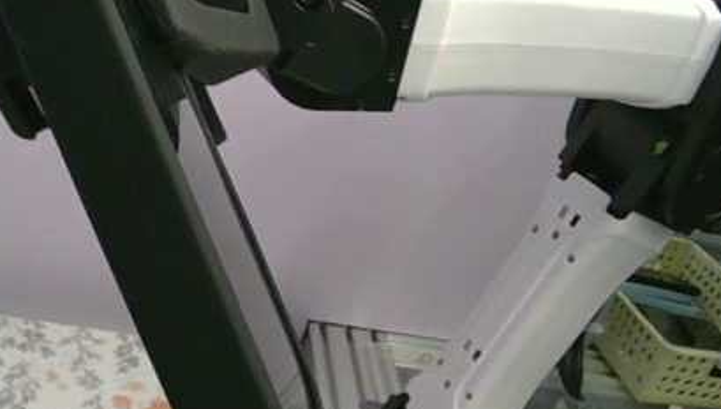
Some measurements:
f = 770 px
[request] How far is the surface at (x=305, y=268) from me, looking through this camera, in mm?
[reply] Around 830 mm.
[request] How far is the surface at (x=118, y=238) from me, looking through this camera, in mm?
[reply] Around 84 mm.
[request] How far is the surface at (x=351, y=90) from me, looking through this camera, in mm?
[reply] Around 299 mm.
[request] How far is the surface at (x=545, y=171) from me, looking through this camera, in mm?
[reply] Around 821 mm.
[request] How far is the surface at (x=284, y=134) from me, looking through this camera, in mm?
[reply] Around 756 mm.
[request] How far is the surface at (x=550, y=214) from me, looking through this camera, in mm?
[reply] Around 483 mm.
